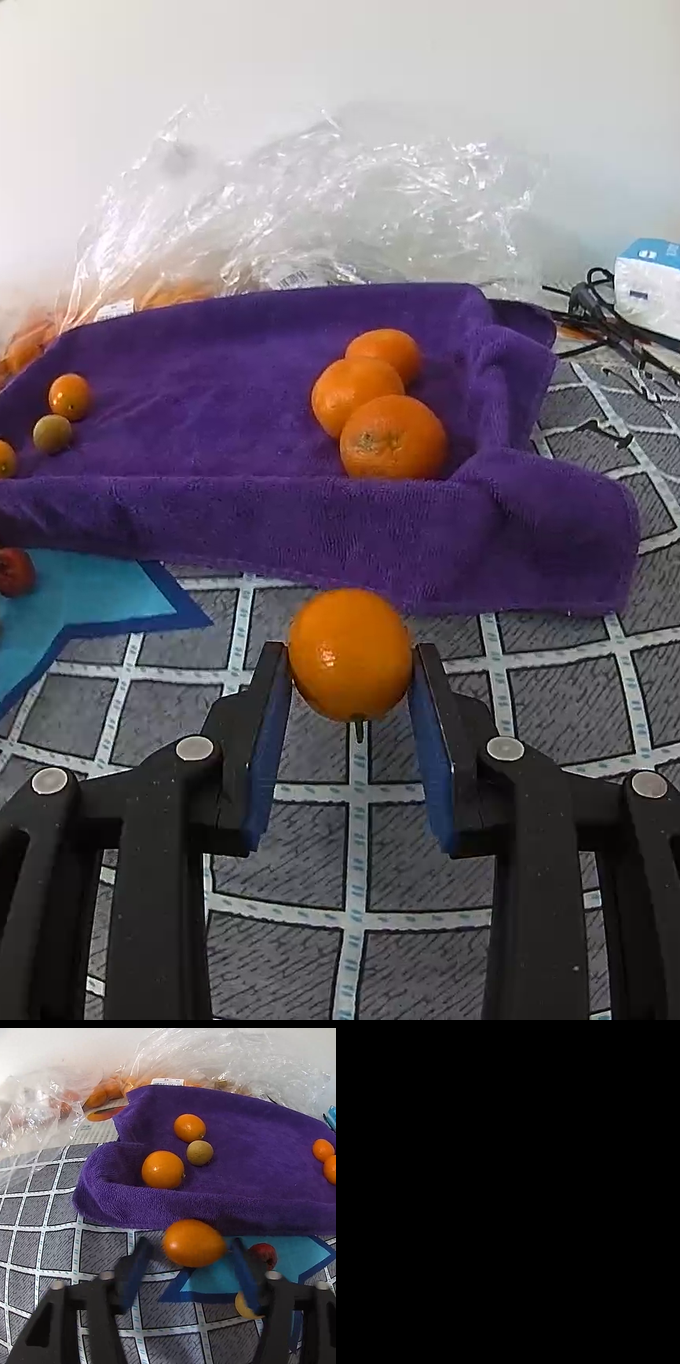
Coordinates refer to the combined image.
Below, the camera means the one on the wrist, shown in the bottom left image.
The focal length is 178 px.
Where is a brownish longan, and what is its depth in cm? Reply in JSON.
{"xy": [199, 1152], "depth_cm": 15.8}
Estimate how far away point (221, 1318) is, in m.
0.10
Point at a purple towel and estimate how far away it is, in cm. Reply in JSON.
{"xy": [250, 1180], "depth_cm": 16.8}
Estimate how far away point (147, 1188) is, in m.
0.11
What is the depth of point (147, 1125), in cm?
18.4
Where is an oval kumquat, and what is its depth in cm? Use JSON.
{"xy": [194, 1242], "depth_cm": 10.1}
